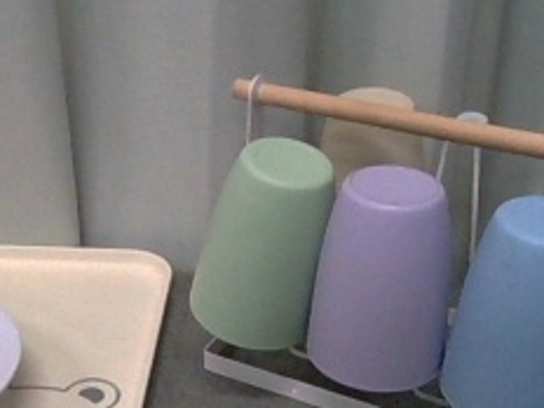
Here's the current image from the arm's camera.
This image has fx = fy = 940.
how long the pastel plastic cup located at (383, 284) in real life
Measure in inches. I'd guess 4.8 inches.
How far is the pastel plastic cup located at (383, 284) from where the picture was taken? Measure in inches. It's roughly 19.0 inches from the lens.
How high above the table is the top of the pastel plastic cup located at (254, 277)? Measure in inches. Its top is 6.4 inches up.
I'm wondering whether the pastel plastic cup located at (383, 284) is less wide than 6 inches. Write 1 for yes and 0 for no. 1
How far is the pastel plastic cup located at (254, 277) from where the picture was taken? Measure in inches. Roughly 20.7 inches from the viewpoint.
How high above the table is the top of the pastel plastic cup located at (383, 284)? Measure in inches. It reaches 6.3 inches.
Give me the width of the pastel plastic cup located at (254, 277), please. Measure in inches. That'd be about 2.5 inches.
